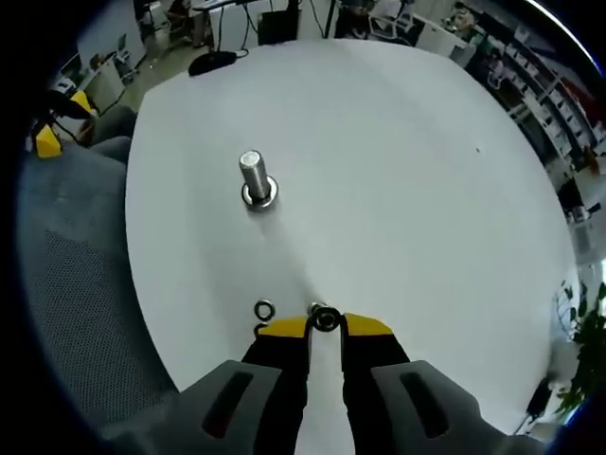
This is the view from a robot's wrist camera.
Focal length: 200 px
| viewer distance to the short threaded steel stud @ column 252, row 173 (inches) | 6 |
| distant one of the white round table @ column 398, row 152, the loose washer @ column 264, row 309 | white round table |
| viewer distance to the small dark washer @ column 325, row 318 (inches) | 5 |
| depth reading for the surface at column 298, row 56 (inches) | 13 |
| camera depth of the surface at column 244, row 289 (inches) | 7 |
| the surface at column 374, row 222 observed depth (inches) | 8 |
